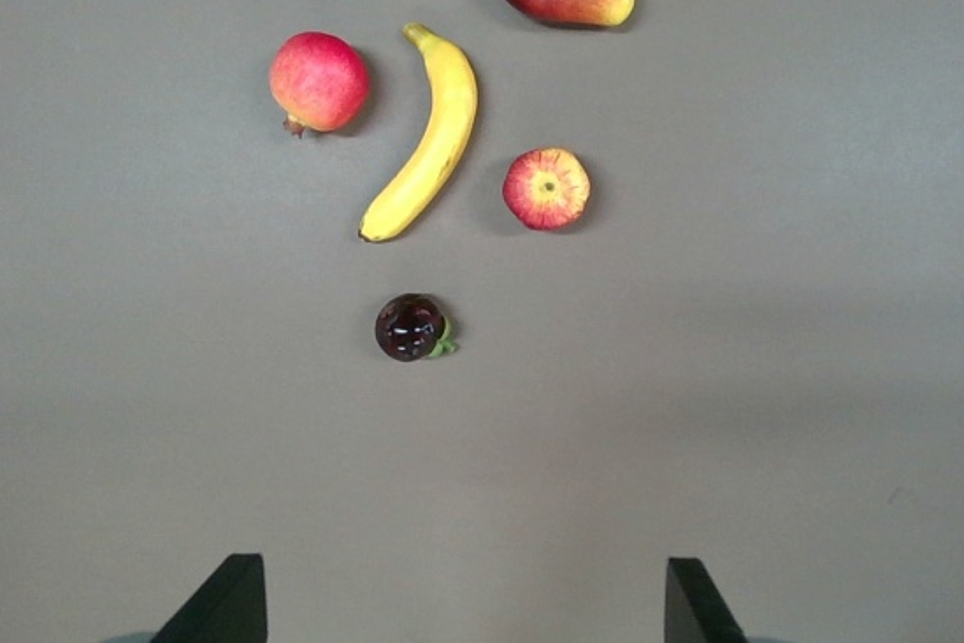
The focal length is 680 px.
the small dark fruit at (410, 329) horizontal side vs hand = left
approach-axis distance from the jaw tips to the small dark fruit at (410, 329) (centimetres) = 43.6
